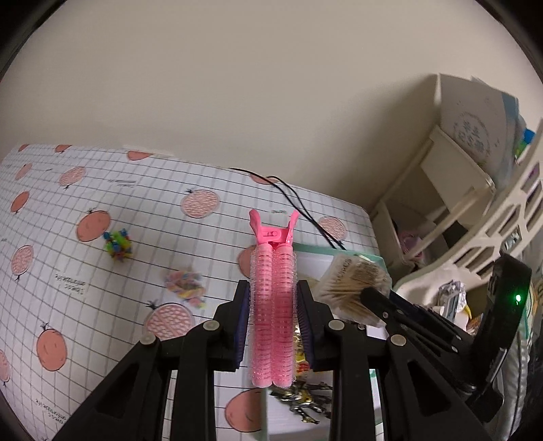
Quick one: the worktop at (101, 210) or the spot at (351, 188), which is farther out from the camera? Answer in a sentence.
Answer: Comparing the spot at (351, 188) with the worktop at (101, 210), the object at greater depth is the spot at (351, 188).
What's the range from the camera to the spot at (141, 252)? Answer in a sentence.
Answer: The distance between the camera and the spot at (141, 252) comes out to 26.2 centimeters.
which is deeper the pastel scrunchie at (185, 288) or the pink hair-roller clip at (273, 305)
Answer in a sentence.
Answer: Comparing how far the pastel scrunchie at (185, 288) and the pink hair-roller clip at (273, 305) are from the camera, the farther is the pastel scrunchie.
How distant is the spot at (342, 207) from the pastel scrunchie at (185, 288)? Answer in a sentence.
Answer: Measured in 3D, the distance from the pastel scrunchie at (185, 288) to the spot at (342, 207) is 37.5 centimeters.
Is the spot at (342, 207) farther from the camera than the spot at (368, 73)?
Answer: Yes.
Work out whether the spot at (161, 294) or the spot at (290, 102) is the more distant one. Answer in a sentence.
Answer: Ranking the spot at (161, 294) and the spot at (290, 102) by depth, the farther comes out as the spot at (290, 102).
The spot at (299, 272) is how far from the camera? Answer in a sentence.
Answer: Along the camera's viewing axis, the spot at (299, 272) is 31.8 centimeters out.
